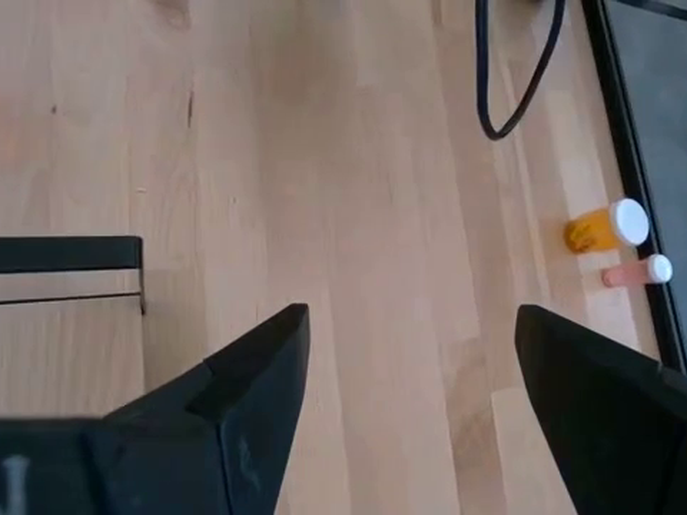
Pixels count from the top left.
Operator: How far is the point at [269, 57] from where the picture was taken?
Robot: The depth is 0.395 m.
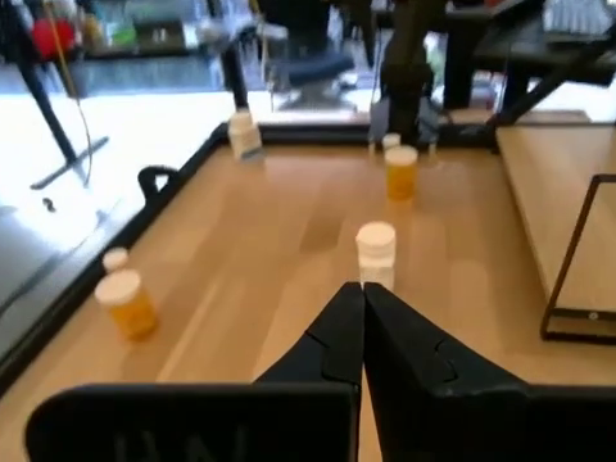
Operator: How far is the point at [44, 236] from where the picture was taken?
Robot: The depth is 2.193 m.
